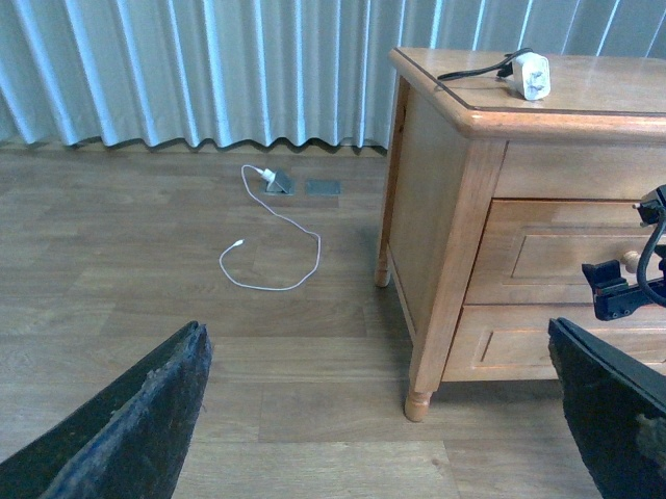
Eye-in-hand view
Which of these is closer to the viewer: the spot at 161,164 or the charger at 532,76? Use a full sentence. Between the charger at 532,76 and the spot at 161,164, the nearer to the camera turns out to be the charger at 532,76.
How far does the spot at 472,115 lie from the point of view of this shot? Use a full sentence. The range from the camera to the spot at 472,115 is 14.9 inches.
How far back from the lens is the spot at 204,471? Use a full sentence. The distance between the camera and the spot at 204,471 comes out to 24.1 inches.
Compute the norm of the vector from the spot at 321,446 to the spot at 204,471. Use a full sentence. Taking depth into account, the spot at 321,446 and the spot at 204,471 are 7.0 inches apart.
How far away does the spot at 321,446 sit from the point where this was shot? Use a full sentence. Looking through the camera, the spot at 321,446 is about 25.6 inches away.
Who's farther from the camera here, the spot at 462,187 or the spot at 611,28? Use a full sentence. Comparing the spot at 462,187 with the spot at 611,28, the object at greater depth is the spot at 611,28.
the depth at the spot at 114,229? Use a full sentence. Measured from the camera, the spot at 114,229 is 47.5 inches away.
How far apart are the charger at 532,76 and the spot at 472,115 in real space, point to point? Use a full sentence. The charger at 532,76 and the spot at 472,115 are 3.3 inches apart.
